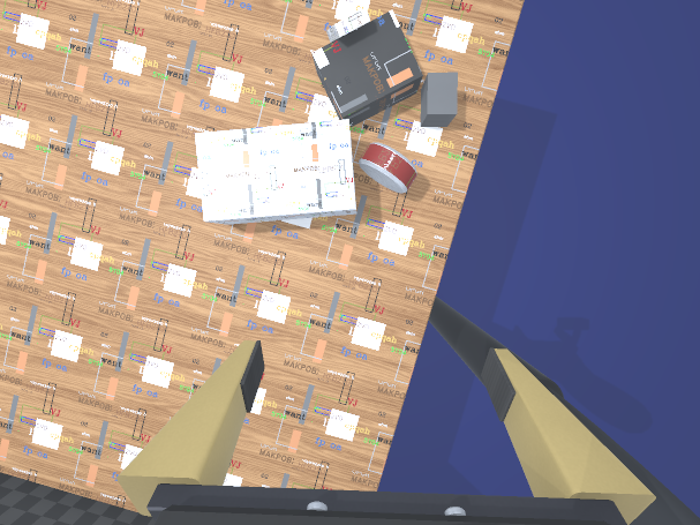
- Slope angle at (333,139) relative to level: 0 degrees
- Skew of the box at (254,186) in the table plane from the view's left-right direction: 4 degrees
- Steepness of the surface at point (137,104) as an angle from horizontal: 0 degrees
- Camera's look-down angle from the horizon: 86 degrees
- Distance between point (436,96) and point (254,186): 289 mm
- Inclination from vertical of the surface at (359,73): 90 degrees
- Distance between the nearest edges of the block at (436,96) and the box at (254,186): 112 mm
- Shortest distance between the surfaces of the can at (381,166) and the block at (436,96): 75 mm
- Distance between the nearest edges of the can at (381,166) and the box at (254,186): 9 mm
